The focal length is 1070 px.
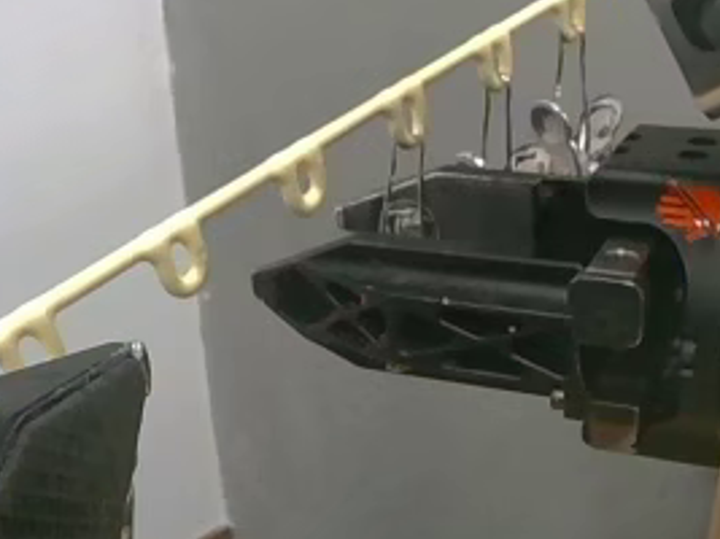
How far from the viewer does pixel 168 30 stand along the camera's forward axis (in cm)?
97.7

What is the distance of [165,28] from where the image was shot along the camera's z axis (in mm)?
980

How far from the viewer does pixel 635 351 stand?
178mm

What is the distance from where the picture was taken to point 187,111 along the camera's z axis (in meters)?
1.007

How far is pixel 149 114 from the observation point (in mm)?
1020

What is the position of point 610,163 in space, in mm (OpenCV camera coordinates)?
(44, -19, 185)

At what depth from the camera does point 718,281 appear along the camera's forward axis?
0.564 ft

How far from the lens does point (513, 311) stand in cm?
18.5

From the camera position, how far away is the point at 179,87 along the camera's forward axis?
39.37 inches

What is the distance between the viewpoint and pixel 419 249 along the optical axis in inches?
7.57
